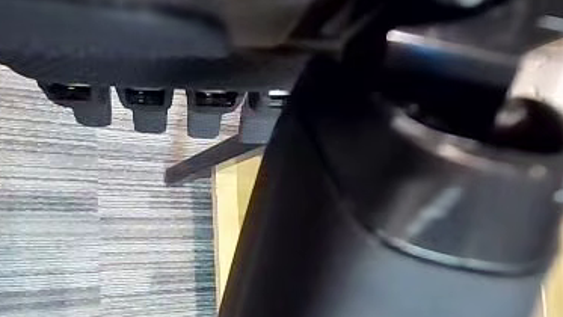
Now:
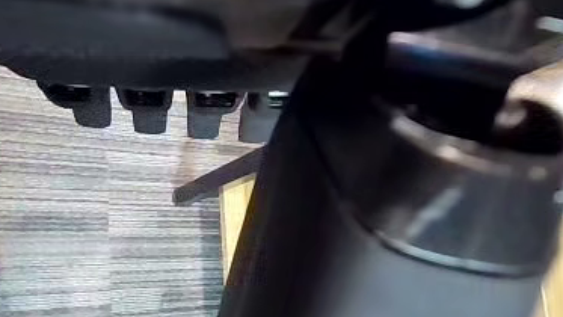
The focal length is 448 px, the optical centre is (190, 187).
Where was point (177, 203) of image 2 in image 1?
[168, 183]
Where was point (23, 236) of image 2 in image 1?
[9, 215]
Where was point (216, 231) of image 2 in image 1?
[208, 212]
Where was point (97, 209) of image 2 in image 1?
[86, 188]
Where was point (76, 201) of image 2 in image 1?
[64, 180]
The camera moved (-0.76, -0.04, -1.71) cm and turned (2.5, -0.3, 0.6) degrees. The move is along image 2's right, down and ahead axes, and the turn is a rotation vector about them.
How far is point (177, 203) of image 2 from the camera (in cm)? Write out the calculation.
Match in image 1: (168, 183)
Lens distortion: small
Corrected for the turn = (168, 183) rotated by (-2.5, 0.3, -0.6) degrees = (170, 203)
Shift in x = 170 − 177 = -7 px, too small to triangulate
Depth ≈ 64.2 cm
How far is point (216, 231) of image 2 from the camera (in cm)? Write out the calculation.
Match in image 1: (208, 212)
Lens distortion: small
Corrected for the turn = (208, 212) rotated by (-2.5, 0.3, -0.6) degrees = (211, 231)
Shift in x = 211 − 216 = -5 px, too small to triangulate
Depth ≈ 66.5 cm
